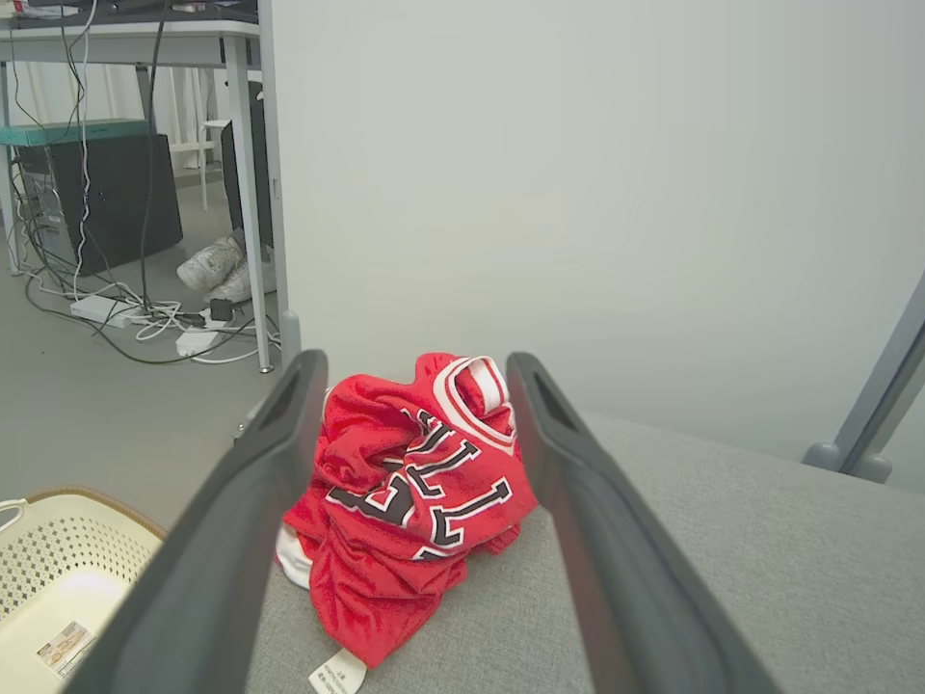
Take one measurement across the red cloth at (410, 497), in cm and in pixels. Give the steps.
True size: about 15.6 cm
Edges: (369, 376), (443, 595)
Apparent size = sqrt((443 - 369)^2 + (595 - 376)^2) = 231 px
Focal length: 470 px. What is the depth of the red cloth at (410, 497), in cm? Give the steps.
Distance from the camera = focal length * true size / apparent size = 470 * 15.6 / 231 = 31.7 cm
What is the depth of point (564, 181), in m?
0.704
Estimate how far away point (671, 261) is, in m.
0.689
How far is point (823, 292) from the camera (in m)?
0.627
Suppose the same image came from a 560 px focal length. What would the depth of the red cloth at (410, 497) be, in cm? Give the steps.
Distance from the camera = focal length * true size / apparent size = 560 * 15.6 / 231 = 37.8 cm
